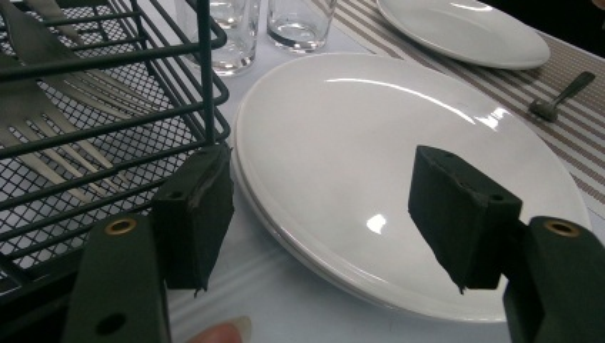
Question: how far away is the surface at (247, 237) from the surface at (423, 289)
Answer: 8.5 cm or so.

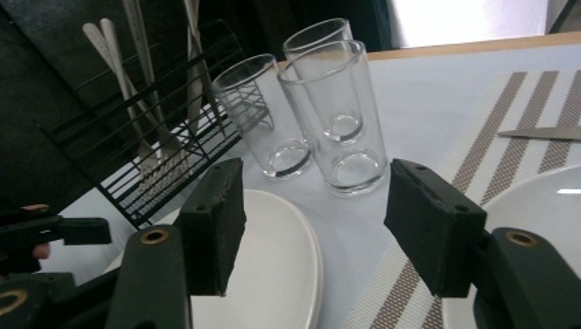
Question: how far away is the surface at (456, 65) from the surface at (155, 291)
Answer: 39.0 cm or so.

